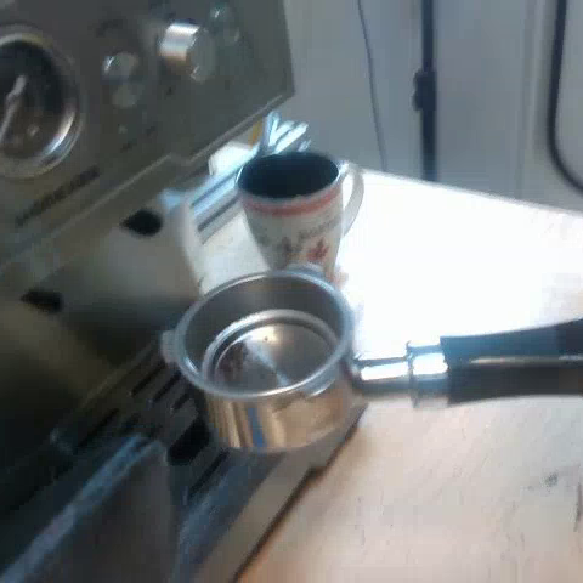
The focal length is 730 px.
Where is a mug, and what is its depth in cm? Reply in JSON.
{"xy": [294, 210], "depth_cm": 54.1}
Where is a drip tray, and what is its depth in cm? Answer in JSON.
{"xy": [198, 482], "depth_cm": 39.1}
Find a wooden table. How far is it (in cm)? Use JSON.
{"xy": [486, 486], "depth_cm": 44.6}
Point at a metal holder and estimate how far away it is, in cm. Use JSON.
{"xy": [265, 364], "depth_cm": 32.6}
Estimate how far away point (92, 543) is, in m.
0.091
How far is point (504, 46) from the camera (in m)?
1.304
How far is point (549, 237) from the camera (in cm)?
65.3
